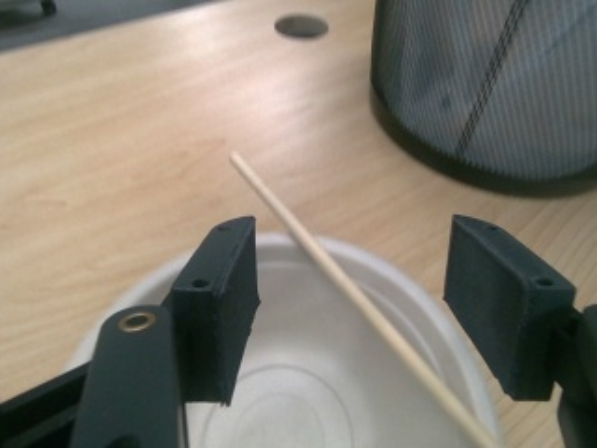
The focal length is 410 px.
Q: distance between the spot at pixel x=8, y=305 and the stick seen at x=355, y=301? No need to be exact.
The distance is about 16 cm.
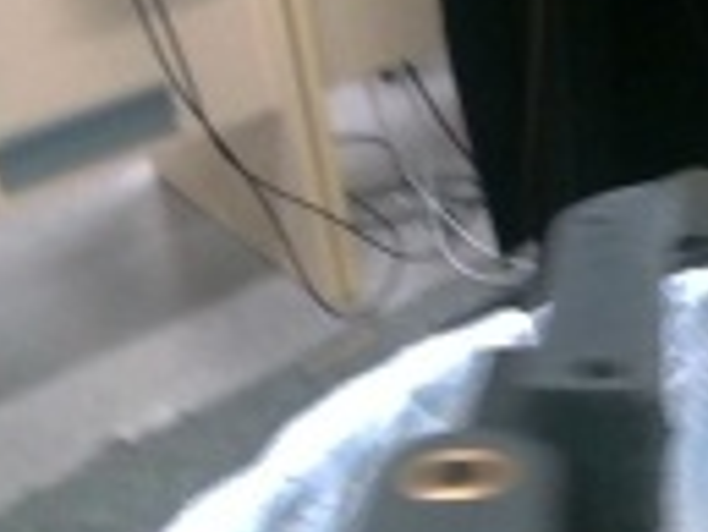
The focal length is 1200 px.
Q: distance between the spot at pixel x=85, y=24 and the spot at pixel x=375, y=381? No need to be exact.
The distance is about 126 cm.
